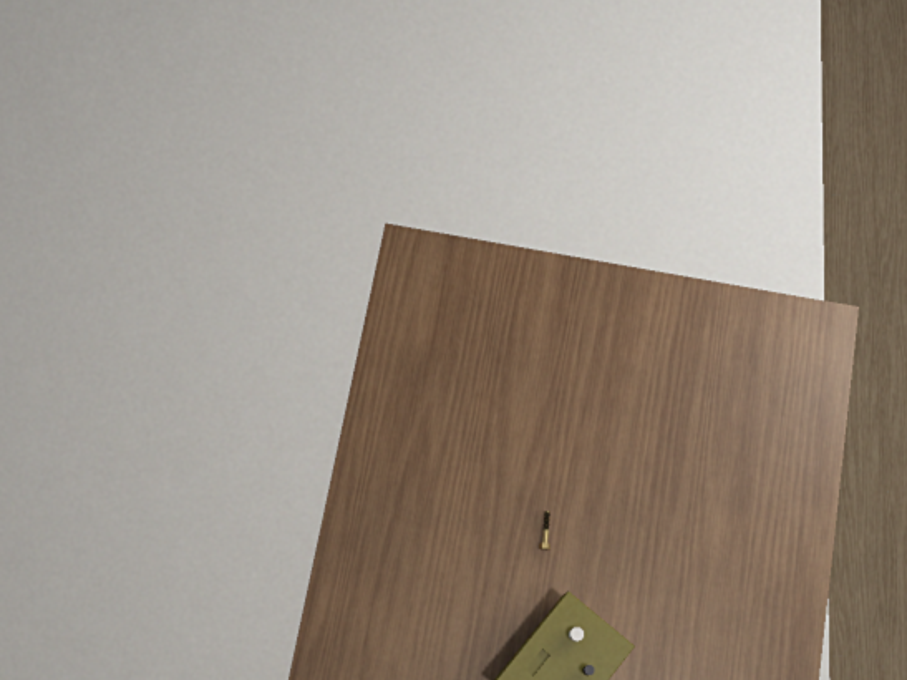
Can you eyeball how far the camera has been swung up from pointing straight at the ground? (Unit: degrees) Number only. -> 18
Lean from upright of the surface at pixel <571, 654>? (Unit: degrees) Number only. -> 90
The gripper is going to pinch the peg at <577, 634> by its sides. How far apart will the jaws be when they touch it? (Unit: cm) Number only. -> 0.8
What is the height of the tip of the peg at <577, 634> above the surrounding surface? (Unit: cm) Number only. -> 1.0
